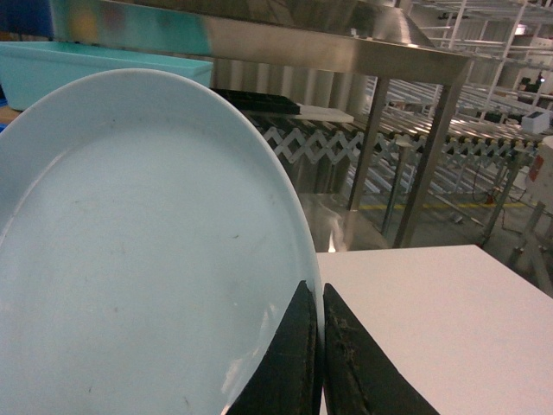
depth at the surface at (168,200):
13.4 cm
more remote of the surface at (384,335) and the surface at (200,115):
The surface at (384,335)
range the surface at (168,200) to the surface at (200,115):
3.4 cm
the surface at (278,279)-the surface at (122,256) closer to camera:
The surface at (278,279)
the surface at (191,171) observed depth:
13.1 cm
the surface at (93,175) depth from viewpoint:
14.6 cm
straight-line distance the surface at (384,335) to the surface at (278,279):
45.6 cm
